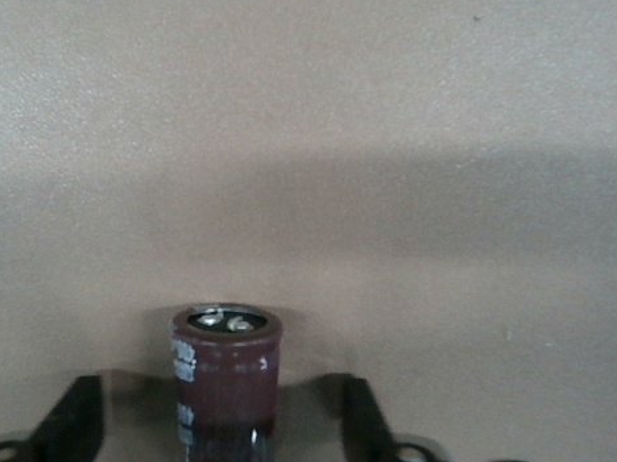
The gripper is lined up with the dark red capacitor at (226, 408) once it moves 0 centimetres to the right and 2 centimetres up.
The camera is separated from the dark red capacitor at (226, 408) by 12 centimetres.
